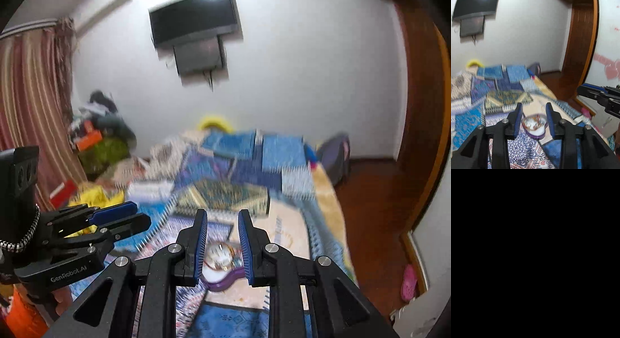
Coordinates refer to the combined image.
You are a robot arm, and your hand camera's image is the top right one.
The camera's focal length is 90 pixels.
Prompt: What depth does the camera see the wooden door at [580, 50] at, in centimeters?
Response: Around 163.1 cm.

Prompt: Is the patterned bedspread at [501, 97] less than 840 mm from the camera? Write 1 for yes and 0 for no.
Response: 1

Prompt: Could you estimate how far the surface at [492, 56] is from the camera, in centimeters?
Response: Around 123.9 cm.

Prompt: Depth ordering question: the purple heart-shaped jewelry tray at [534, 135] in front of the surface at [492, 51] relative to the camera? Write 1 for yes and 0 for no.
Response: 1

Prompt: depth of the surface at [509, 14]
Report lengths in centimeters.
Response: Around 98.8 cm.

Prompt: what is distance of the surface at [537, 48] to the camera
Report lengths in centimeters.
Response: Around 165.0 cm.

